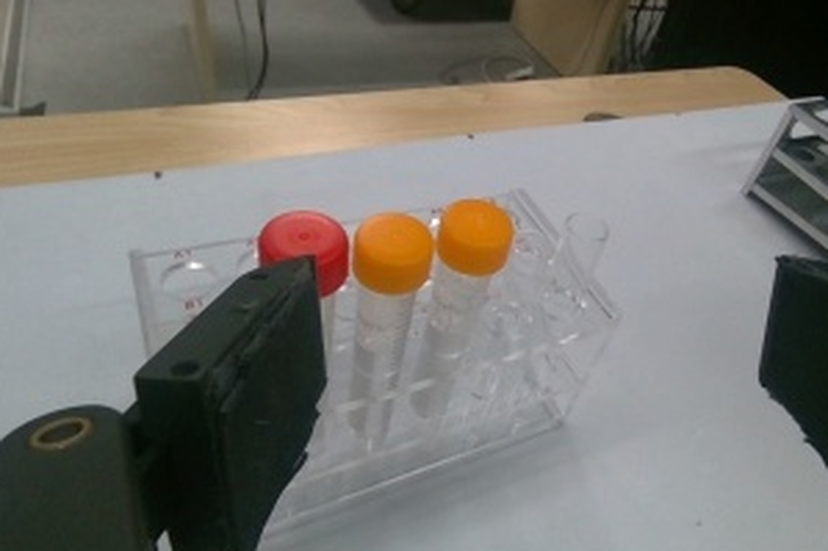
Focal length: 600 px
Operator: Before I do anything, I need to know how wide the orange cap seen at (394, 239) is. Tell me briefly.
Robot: Maybe 1.9cm.
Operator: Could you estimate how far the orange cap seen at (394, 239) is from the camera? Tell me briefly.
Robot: 15.4cm, roughly.
